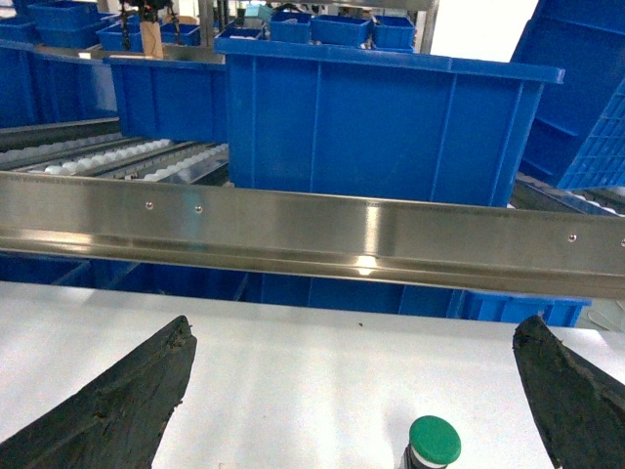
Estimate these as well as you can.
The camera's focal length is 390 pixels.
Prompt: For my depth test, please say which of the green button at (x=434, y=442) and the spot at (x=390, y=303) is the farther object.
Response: the spot at (x=390, y=303)

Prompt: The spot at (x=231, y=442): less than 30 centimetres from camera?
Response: no

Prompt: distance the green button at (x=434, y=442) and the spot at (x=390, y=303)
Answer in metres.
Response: about 0.544 metres

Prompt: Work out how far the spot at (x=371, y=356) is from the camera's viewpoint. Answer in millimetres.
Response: about 463 millimetres

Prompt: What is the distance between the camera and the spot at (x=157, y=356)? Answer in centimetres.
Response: about 8.3 centimetres

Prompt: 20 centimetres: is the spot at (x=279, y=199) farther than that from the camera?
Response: yes

